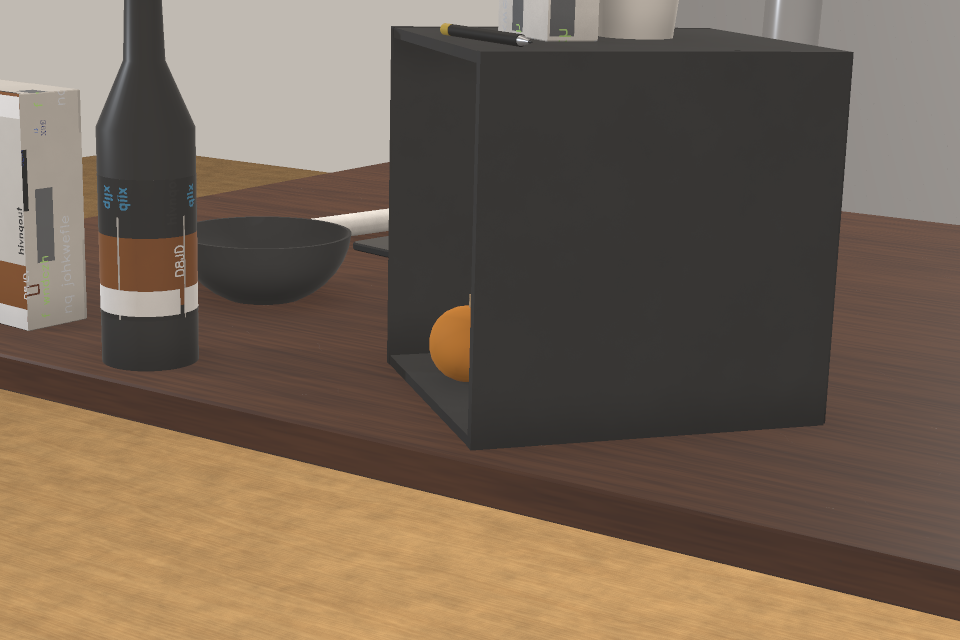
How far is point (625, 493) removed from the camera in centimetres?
104.9

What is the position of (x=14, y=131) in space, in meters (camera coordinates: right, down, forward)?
(-0.384, -0.155, 1.373)

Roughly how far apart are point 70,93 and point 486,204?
48.4cm

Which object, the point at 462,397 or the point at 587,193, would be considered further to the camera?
the point at 462,397

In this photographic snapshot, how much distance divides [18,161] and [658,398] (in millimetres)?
581

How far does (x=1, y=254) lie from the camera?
141.3 centimetres

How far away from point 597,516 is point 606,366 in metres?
0.125

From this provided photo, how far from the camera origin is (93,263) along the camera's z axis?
168.3 centimetres

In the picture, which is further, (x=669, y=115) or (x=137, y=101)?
(x=137, y=101)

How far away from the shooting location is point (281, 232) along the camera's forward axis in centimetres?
162.0

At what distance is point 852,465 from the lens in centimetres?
111.5

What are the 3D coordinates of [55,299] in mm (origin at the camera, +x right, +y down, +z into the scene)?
(-363, -18, 1425)

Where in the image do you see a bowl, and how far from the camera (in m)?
(269, 265), 1.474 m

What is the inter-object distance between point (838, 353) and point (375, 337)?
392 millimetres

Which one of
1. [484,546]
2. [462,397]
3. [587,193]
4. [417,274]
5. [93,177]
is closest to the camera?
[587,193]

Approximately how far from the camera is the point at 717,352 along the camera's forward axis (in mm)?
1163

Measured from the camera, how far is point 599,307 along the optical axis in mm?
1128

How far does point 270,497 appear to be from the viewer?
3.223 m
